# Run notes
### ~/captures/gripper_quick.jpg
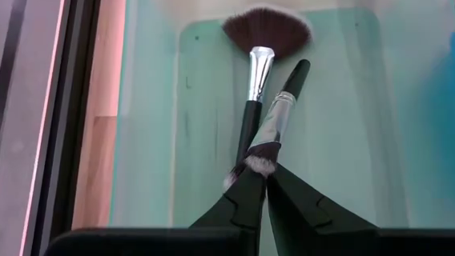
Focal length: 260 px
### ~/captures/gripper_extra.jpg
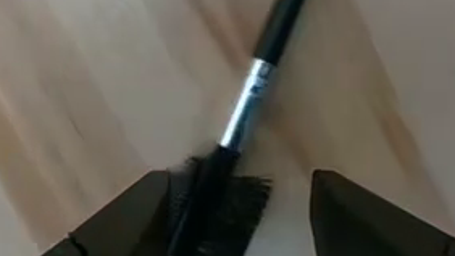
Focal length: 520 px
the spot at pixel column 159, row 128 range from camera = 0.120 meters
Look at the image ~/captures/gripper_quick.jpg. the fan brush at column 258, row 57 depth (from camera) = 0.201 meters
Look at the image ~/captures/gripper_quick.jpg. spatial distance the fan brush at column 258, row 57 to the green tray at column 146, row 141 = 0.112 meters
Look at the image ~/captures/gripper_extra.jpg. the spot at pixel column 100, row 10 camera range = 0.114 meters
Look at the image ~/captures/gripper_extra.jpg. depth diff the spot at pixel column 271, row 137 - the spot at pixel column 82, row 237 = 0.052 meters
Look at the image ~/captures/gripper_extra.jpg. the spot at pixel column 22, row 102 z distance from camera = 0.114 meters
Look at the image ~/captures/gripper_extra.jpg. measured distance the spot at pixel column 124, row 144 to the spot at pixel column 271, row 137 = 0.035 meters
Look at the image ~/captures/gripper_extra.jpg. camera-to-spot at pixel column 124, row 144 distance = 0.119 meters
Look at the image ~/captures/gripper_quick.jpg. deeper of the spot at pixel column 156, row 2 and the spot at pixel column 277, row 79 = the spot at pixel column 156, row 2
